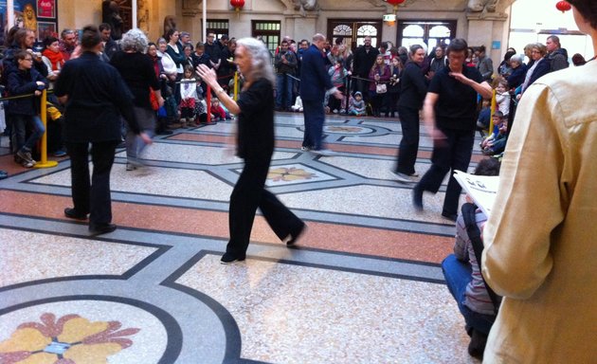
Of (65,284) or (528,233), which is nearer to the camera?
(528,233)

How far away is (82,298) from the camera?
10.6ft

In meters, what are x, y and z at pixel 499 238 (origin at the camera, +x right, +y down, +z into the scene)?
(0.38, 0.11, 1.14)

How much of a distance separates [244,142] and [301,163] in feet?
11.9

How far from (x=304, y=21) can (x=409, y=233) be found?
572 inches

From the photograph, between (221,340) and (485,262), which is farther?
(221,340)

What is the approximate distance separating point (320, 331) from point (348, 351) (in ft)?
0.74

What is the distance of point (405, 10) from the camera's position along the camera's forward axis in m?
17.9

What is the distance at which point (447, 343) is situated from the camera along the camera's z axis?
9.27 feet

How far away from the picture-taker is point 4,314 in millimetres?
3008

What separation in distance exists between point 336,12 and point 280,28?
1.78 m

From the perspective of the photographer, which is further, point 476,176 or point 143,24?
point 143,24

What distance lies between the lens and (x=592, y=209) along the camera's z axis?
106cm

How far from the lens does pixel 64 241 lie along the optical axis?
4.17 m

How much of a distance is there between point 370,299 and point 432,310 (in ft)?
1.11

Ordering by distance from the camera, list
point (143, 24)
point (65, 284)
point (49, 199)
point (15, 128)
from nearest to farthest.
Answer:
point (65, 284) → point (49, 199) → point (15, 128) → point (143, 24)

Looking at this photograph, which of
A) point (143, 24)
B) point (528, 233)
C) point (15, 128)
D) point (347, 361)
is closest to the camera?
point (528, 233)

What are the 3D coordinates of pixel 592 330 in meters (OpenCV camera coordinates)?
(0.56, 0.28, 1.13)

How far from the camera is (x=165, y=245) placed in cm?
414

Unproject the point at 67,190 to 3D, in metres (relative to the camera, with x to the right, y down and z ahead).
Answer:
(-2.17, 0.08, 5.60)

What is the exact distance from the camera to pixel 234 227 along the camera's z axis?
12.4 ft

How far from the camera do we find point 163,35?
16938 millimetres

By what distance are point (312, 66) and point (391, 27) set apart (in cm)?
1104
